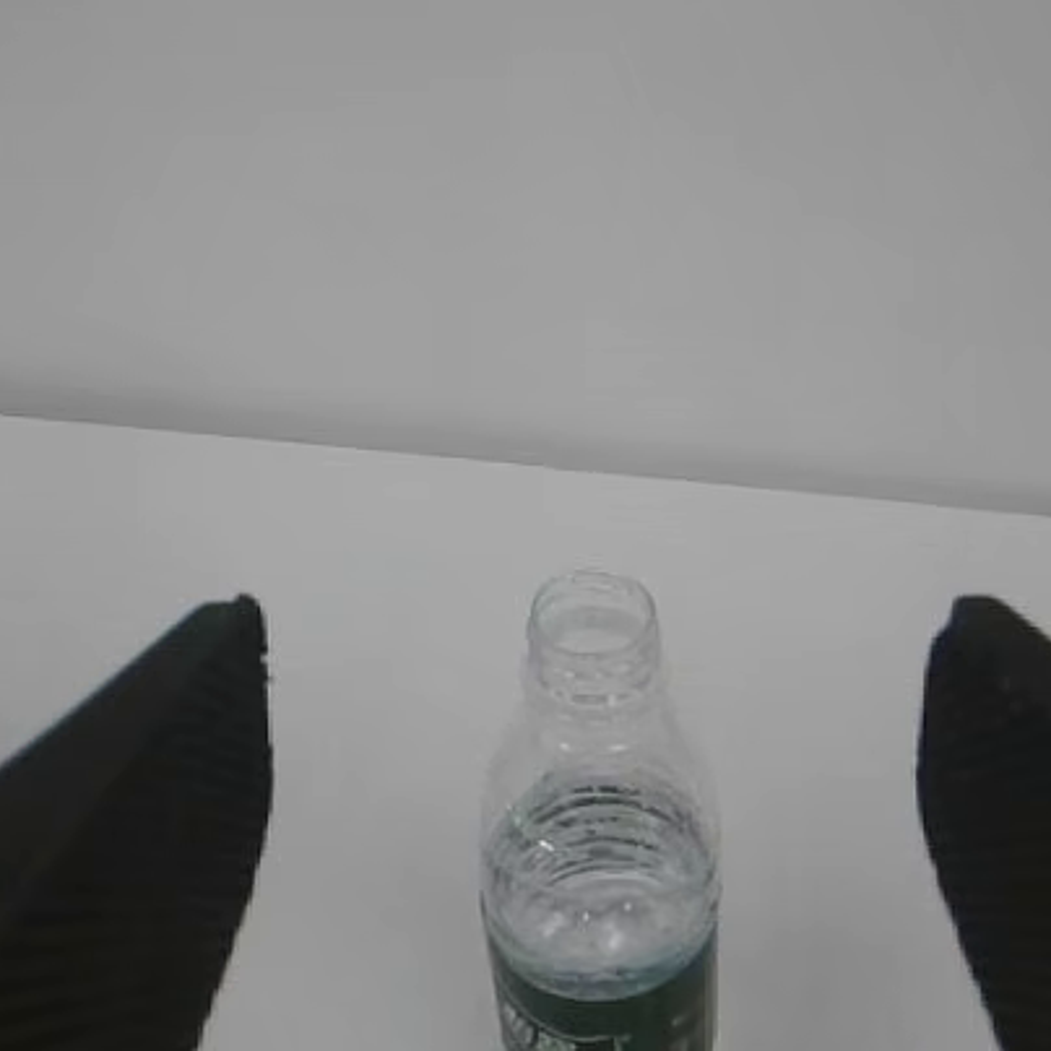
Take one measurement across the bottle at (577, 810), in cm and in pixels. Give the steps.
True size: about 5.8 cm
Edge pixels: (485, 810), (714, 810)
Apparent size = 714 - 485 = 229 px
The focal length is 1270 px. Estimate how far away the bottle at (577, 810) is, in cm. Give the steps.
Distance = focal length * true size / apparent size = 1270 * 5.8 / 229 = 32.2 cm
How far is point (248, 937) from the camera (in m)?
0.407
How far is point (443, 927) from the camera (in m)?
0.409
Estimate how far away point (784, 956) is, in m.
0.399
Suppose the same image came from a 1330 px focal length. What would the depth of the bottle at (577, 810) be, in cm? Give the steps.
Distance = focal length * true size / apparent size = 1330 * 5.8 / 229 = 33.7 cm
